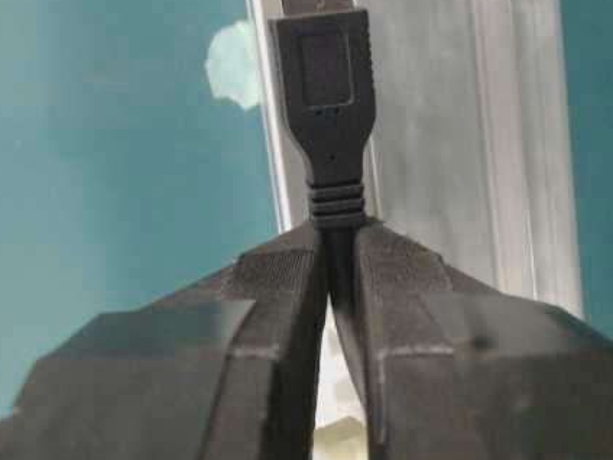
A straight line from pixel (x=612, y=178) to the silver rail at (x=476, y=68) would be 5.1 cm long.
Relative to the camera, the silver rail at (x=476, y=68) sits at a depth of 18.9 cm.
Pixel (x=612, y=178) sits 21.7 cm from the camera.
The range from the camera to pixel (x=605, y=154) is 21.7 cm.
Pixel (x=605, y=154) lies at a distance from pixel (x=249, y=116) of about 8.3 cm.
In this image, the depth of pixel (x=437, y=201) is roughly 19.4 cm.
